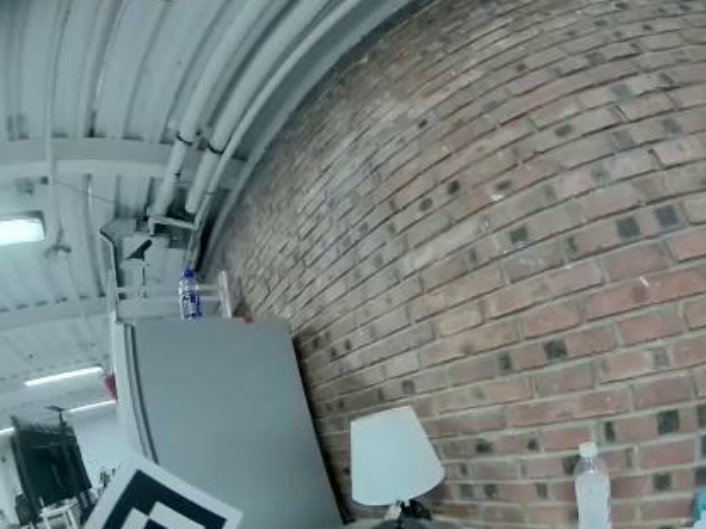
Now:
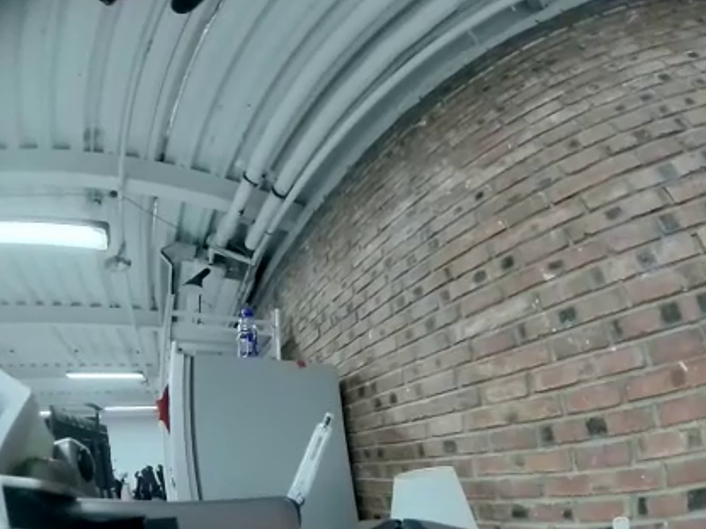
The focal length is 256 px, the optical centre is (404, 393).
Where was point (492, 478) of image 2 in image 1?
[453, 414]
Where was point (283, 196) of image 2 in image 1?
[220, 151]
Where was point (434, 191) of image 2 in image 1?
[376, 124]
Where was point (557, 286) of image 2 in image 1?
[506, 206]
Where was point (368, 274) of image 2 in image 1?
[312, 219]
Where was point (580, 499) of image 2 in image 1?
[544, 427]
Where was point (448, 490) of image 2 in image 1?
[406, 428]
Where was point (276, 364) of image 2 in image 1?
[222, 323]
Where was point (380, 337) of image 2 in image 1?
[329, 282]
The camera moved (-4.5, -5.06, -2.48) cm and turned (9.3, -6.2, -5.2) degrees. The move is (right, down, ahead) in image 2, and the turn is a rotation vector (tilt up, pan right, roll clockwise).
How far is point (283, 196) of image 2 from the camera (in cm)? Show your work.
Same point in image 1: (220, 151)
Lens distortion: too large to triangulate
Depth by eye ≈ 108.1 cm
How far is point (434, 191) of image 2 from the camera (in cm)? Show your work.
Same point in image 1: (376, 124)
Lens distortion: too large to triangulate
Depth by eye ≈ 70.1 cm
